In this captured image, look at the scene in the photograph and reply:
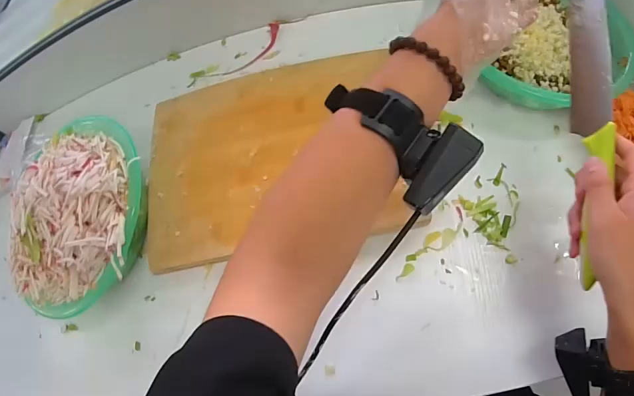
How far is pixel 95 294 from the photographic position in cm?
38.5

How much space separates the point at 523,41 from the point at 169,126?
16.81 inches

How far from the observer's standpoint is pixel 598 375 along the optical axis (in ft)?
0.84

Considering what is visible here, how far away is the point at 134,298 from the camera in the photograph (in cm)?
44.6

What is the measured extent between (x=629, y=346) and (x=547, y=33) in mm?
356

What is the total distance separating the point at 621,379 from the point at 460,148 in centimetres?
22.5

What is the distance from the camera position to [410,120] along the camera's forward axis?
281 millimetres

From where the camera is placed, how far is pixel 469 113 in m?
0.43

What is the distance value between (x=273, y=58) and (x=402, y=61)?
0.27 m

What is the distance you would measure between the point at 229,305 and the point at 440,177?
169mm

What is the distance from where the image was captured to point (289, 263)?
248 mm

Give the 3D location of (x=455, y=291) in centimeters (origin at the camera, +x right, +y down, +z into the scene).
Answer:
(13.5, 9.0, 37.6)

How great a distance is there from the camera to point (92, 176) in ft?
1.25

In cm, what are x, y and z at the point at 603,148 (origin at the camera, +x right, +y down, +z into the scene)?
(21.3, -4.9, 25.6)

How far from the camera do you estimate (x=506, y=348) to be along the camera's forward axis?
354 mm

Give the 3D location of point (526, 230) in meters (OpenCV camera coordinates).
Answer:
(0.214, 0.029, 0.382)

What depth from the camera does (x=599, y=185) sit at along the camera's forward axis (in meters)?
0.24
